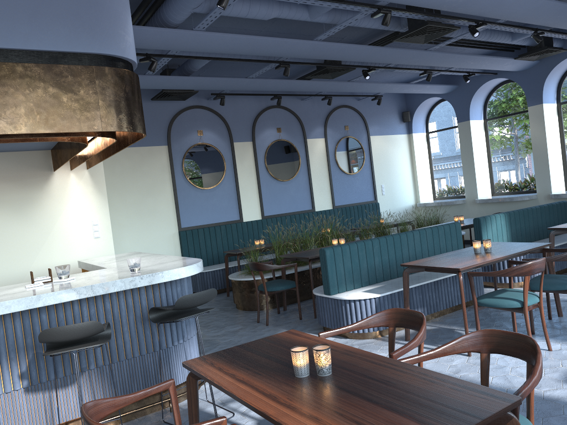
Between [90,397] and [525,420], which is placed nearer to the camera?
[525,420]

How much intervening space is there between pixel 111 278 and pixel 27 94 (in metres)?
1.43

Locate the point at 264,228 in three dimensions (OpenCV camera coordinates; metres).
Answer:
(-0.36, 0.32, 9.57)

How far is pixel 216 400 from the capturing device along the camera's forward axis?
153 inches

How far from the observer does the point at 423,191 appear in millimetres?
11967

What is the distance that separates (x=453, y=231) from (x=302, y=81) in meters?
3.77

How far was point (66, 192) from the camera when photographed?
20.6 feet

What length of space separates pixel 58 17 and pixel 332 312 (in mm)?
3675

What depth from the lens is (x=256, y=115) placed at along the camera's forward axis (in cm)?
966

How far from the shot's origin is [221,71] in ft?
28.8

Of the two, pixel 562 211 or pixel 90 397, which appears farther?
pixel 562 211

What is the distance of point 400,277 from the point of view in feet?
18.6

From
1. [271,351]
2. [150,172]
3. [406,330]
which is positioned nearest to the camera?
[271,351]

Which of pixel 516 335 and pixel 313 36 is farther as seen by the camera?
pixel 313 36

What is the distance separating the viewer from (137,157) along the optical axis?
330 inches

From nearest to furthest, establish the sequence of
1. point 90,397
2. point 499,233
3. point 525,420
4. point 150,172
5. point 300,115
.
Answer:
1. point 525,420
2. point 90,397
3. point 499,233
4. point 150,172
5. point 300,115

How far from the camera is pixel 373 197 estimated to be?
36.8 feet

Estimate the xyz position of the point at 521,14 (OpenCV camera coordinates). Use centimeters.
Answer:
(287, -239, 591)

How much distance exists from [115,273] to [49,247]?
2799 mm

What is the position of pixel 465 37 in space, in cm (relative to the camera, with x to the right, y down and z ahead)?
(272, -262, 734)

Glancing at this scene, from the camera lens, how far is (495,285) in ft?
18.1

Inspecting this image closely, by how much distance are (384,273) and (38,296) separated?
362 cm

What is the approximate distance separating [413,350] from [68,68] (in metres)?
3.74
